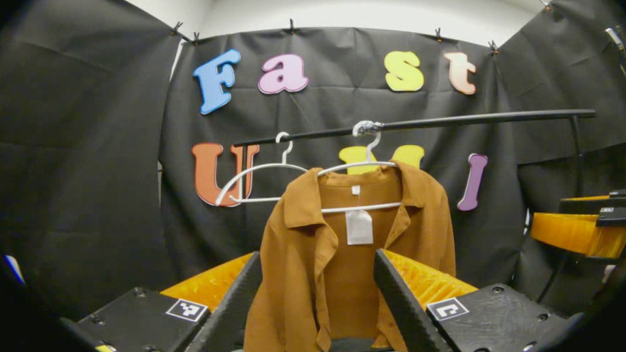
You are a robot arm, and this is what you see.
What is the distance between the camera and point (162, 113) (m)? around 0.800 m
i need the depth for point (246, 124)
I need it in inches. around 34.1 in
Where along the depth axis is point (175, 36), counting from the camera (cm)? around 77.5 cm
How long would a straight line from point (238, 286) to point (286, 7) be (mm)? around 1869 mm
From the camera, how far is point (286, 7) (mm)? around 1238 mm
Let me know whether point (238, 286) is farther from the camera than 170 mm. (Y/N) N
